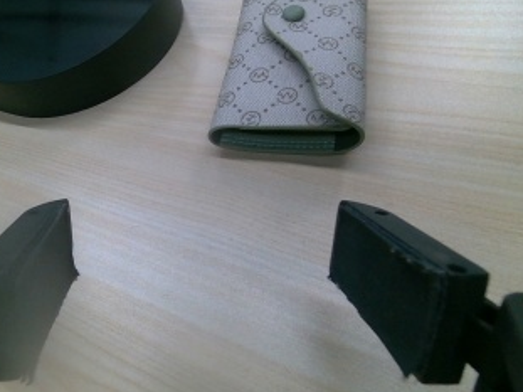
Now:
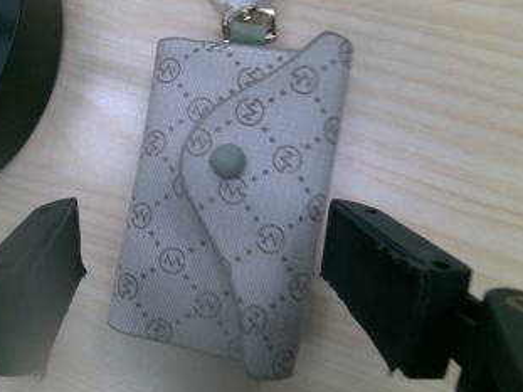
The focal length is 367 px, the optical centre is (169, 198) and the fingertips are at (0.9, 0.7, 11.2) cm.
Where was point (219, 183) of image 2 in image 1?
[289, 24]
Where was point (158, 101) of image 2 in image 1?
[247, 11]
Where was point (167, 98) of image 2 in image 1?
[251, 8]
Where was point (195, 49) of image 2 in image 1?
out of view
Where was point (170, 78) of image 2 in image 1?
[253, 1]
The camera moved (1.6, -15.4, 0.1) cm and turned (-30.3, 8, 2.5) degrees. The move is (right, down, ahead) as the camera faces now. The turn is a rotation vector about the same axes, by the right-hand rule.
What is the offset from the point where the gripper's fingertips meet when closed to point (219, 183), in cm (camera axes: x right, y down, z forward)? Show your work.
Match in image 1: (289, 24)
Lens distortion: small
With the camera's turn undone = (289, 24) rotated by (30.3, -8, -2.5) degrees = (268, -326)
Parallax in y = -326 − 183 = -509 px
Pixels from centre = -326 − 198 = -524 px
Depth = (focal length × move down − pixels from centre × move ahead) / parallax = (367 × (-15.4) − (-524) × 0.1) / (-509) = (-5651.8 − (-52.4)) / (-509) = -5599.4 / (-509) = 11.0 cm
Right of the camera = (x − centre x) × depth / focal length = (219 − 169) × 11.0 / 367 = 1.5 cm
Down from the camera = (y − centre y) × depth / focal length = (183 − 198) × 11.0 / 367 = -0.4 cm
Offset = (right, down, depth) − fingertips = (1.5, -0.4, 11.0) − (0.9, 0.7, 11.2) = (0.6, -1.1, -0.2) cm
Between the fingers? maybe
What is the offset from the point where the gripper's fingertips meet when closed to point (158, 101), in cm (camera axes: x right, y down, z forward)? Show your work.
Match in image 1: (247, 11)
Lens distortion: small
With the camera's turn undone = (247, 11) rotated by (30.3, -8, -2.5) degrees = (206, -366)
Parallax in y = -366 − 101 = -467 px
Pixels from centre = -366 − 198 = -564 px
Depth = (focal length × move down − pixels from centre × move ahead) / parallax = (367 × (-15.4) − (-564) × 0.1) / (-467) = (-5651.8 − (-56.4)) / (-467) = -5595.4 / (-467) = 12.0 cm
Right of the camera = (x − centre x) × depth / focal length = (158 − 169) × 12.0 / 367 = -0.4 cm
Down from the camera = (y − centre y) × depth / focal length = (101 − 198) × 12.0 / 367 = -3.2 cm
Offset = (right, down, depth) − fingertips = (-0.4, -3.2, 12.0) − (0.9, 0.7, 11.2) = (-1.3, -3.9, 0.8) cm
Between the fingers? no
